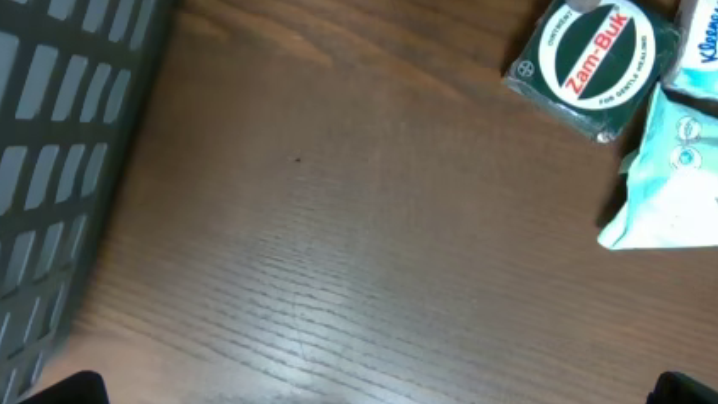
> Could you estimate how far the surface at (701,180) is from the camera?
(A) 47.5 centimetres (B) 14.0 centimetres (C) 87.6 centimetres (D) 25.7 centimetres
(D) 25.7 centimetres
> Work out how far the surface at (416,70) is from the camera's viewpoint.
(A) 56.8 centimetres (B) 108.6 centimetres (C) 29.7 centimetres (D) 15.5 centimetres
(C) 29.7 centimetres
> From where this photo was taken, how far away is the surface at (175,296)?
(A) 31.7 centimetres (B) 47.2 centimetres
(A) 31.7 centimetres
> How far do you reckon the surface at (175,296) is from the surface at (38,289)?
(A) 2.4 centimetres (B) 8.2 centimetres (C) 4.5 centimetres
(B) 8.2 centimetres
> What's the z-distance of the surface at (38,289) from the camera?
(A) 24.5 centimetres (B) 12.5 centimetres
(A) 24.5 centimetres
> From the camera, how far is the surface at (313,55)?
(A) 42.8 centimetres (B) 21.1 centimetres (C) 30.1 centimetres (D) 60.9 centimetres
(C) 30.1 centimetres
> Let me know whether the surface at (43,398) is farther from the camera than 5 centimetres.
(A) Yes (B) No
(A) Yes
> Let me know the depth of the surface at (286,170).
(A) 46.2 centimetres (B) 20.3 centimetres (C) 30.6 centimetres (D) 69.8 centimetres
(C) 30.6 centimetres
